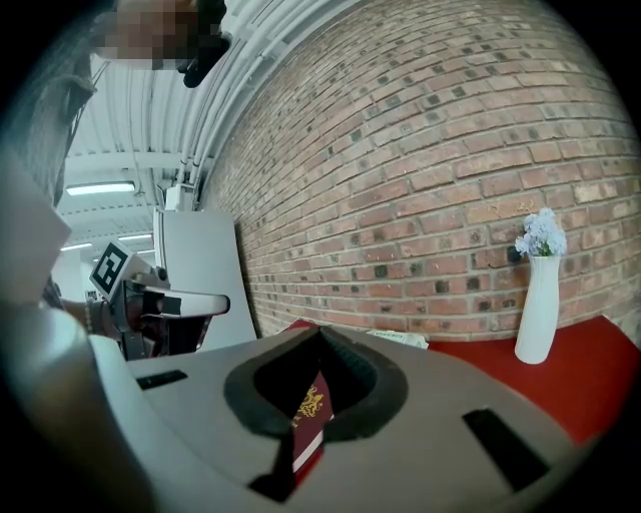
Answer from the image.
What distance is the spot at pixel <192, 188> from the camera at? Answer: Approximately 196.8 centimetres
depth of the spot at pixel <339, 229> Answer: Approximately 53.8 centimetres
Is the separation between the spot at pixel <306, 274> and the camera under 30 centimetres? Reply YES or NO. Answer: NO
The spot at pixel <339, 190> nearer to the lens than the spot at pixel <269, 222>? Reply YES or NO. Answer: YES
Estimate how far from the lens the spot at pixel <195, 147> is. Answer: Approximately 129.7 centimetres
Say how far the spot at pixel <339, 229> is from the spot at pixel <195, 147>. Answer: Approximately 211.6 centimetres
